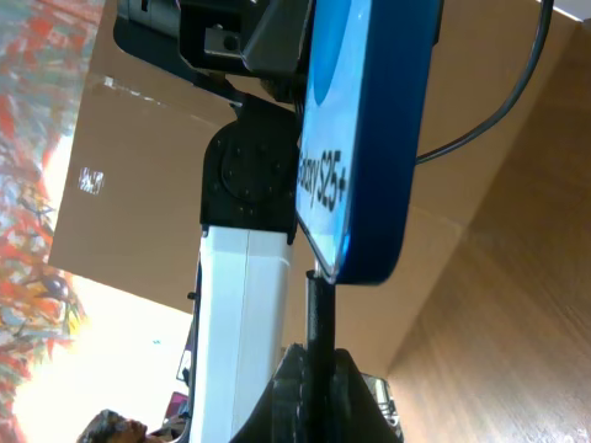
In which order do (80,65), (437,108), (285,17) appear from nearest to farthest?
(285,17), (437,108), (80,65)

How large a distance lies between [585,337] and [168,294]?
28.04 inches

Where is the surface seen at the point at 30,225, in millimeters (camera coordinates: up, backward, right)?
(-24, -2379, -1506)

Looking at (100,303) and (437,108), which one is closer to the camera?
(437,108)

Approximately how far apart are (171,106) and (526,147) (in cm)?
63.3

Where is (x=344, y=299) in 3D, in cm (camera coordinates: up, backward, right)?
(-16.5, -84.2, 10.4)

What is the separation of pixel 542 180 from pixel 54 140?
7.792 ft

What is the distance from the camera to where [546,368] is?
0.479m

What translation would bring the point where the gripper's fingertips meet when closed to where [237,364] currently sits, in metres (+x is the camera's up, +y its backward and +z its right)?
(-0.060, -0.172, -0.045)

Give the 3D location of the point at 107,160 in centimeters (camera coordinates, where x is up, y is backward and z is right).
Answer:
(11.3, -76.8, -34.7)

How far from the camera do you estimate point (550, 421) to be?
0.447 m

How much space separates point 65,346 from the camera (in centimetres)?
257.6

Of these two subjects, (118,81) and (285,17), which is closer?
(285,17)

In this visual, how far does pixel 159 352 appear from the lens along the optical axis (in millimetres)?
2546

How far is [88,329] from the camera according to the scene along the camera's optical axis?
2539mm

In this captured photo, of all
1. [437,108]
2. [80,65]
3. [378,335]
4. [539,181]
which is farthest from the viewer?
[80,65]

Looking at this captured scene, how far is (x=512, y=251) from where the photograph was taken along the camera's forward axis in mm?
617

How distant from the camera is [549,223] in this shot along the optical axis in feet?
1.836

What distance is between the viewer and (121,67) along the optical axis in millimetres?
718

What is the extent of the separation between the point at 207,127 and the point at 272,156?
0.533 m

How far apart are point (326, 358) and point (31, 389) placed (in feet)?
10.692

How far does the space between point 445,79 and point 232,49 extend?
2.128ft

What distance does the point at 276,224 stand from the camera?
24.3 cm

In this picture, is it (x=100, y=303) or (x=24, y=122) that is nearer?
(x=24, y=122)

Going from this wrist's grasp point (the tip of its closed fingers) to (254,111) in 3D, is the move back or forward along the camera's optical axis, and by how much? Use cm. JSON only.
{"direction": "forward", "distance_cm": 13.2}

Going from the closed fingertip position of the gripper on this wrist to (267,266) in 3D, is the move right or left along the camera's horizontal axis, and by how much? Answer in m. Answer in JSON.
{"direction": "left", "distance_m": 0.024}

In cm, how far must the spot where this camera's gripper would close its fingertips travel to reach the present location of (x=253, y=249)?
15.7
